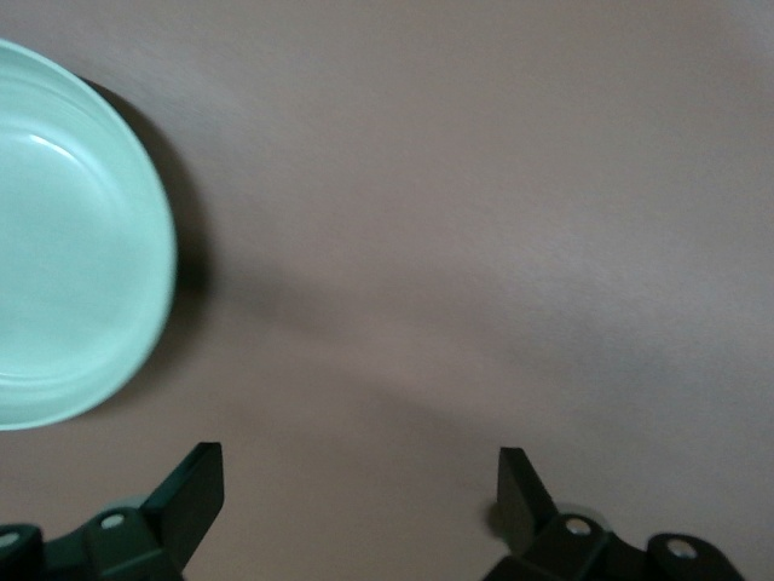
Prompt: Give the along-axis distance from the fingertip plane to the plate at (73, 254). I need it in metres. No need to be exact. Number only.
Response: 0.10

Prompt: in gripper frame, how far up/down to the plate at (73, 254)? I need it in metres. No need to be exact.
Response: 0.08 up

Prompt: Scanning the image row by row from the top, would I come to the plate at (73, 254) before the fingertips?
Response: yes

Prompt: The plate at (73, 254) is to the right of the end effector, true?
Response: no

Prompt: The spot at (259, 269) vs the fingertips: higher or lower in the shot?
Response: higher

